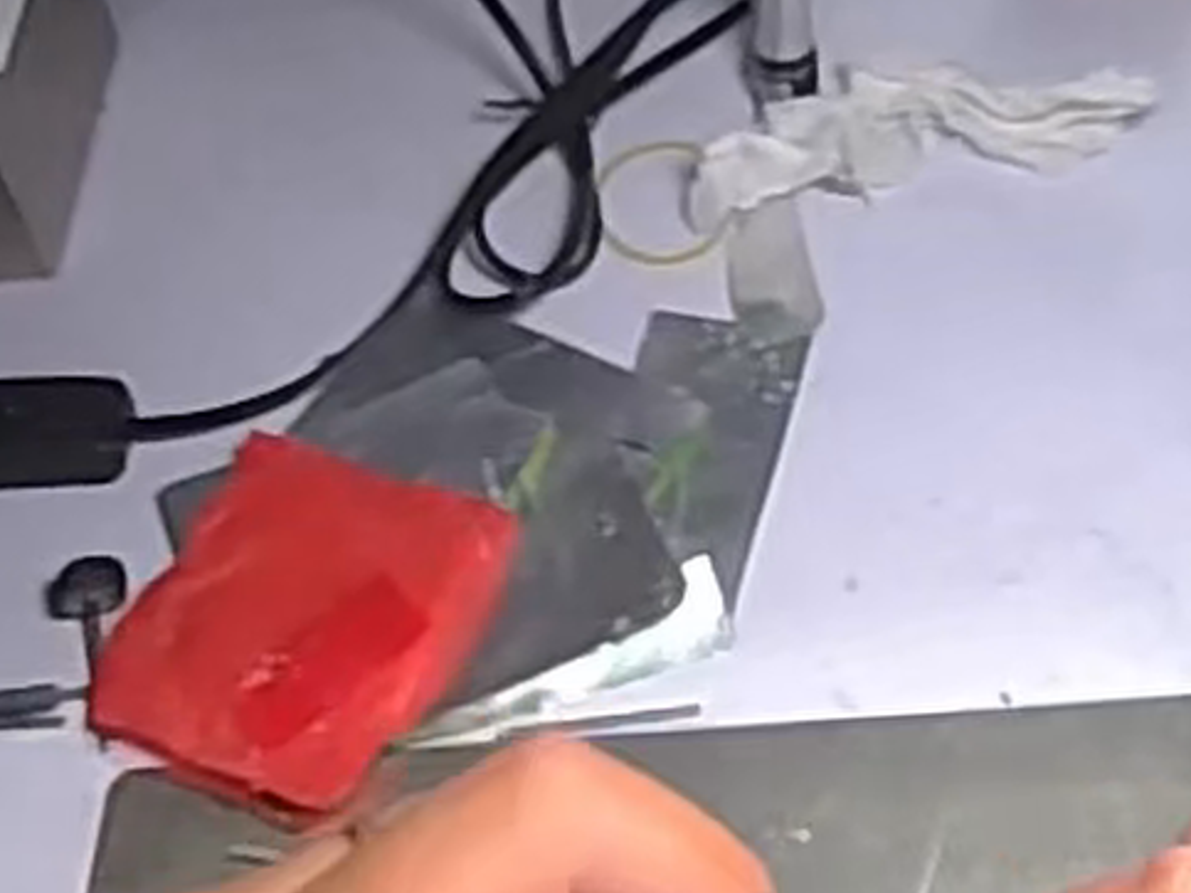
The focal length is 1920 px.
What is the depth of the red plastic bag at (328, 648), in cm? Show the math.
Edges: (371, 468), (221, 790)
True size ~ 8.0 cm
Size in pixels = sqrt((371 - 221)**2 + (790 - 468)**2) = 355 px
Distance from the camera = focal length * true size / size in pixels = 1920 * 8.0 / 355 = 43.3 cm
